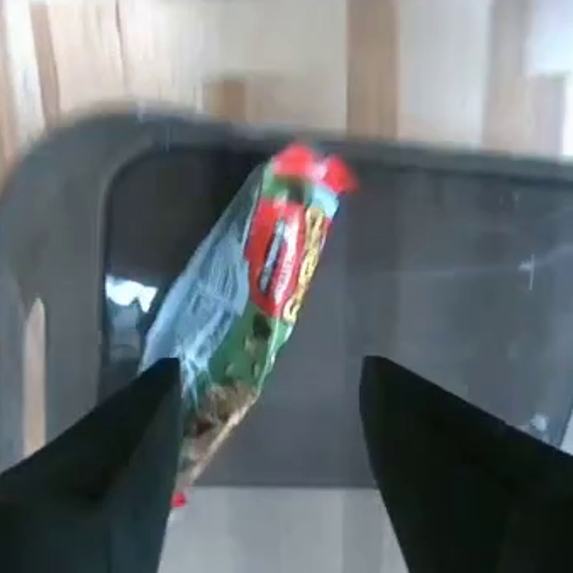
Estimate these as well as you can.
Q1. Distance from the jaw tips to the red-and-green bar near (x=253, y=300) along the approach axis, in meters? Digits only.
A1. 0.042

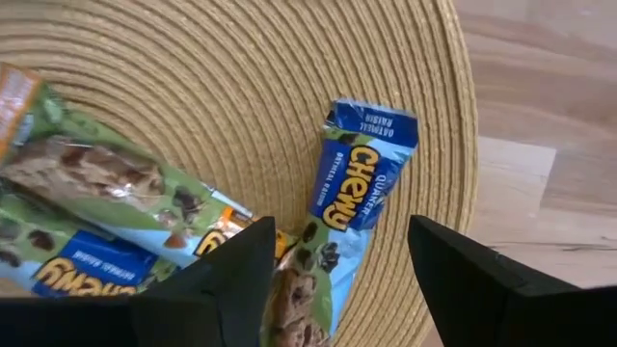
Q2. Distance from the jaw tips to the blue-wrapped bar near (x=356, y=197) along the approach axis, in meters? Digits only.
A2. 0.023

